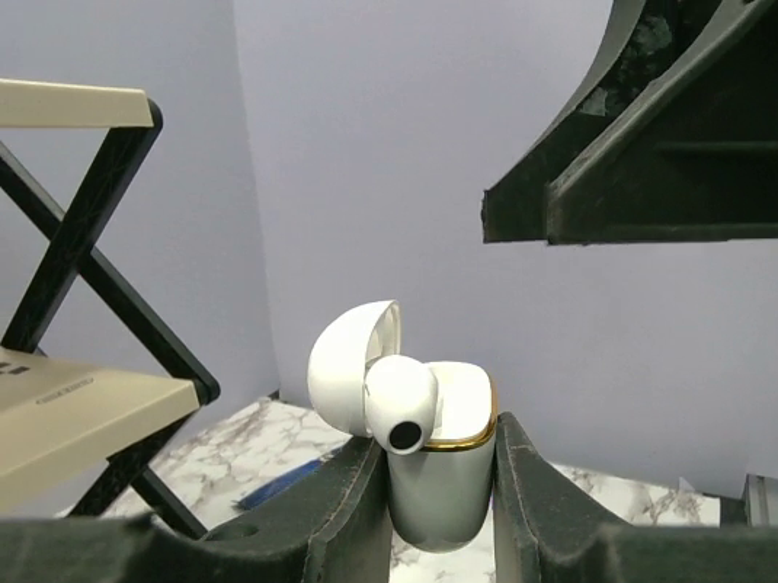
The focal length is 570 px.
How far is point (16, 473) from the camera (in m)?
0.317
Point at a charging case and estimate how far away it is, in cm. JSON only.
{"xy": [441, 483], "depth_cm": 10.6}
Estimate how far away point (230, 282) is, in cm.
85.5
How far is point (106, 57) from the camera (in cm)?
63.8
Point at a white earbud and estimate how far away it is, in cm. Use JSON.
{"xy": [402, 386], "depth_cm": 10.0}
